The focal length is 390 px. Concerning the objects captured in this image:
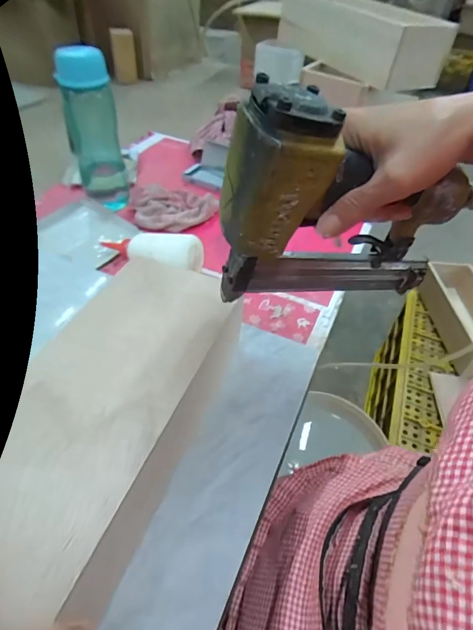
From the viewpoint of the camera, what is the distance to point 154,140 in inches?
35.84

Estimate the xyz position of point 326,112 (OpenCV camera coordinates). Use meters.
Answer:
(0.052, -0.116, 0.222)

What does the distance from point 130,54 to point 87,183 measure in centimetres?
73.3

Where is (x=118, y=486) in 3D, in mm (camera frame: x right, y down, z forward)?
(-75, 110, 246)

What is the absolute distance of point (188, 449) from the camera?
0.362m

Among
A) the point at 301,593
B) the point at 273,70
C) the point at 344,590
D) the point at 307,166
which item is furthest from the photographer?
the point at 273,70

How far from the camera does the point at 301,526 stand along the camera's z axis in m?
0.338

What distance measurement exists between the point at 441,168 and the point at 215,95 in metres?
1.246

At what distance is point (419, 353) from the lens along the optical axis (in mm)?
980

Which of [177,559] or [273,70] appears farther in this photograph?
[273,70]

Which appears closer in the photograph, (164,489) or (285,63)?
(164,489)

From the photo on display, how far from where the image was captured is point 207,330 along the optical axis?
347 millimetres

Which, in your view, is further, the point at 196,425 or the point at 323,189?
the point at 196,425

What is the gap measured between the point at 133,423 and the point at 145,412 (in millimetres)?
12

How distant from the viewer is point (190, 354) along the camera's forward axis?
0.329m

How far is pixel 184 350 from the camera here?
33.3 cm

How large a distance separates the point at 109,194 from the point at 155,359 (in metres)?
0.499

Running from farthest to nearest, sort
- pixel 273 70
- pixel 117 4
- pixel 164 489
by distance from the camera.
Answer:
pixel 117 4 → pixel 273 70 → pixel 164 489

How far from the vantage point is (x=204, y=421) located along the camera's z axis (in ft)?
1.250

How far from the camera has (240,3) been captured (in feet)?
3.999

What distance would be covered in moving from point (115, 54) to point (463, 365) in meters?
1.301

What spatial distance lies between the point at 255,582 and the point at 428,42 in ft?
2.553

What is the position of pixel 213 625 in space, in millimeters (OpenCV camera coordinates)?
(-16, 219, 271)
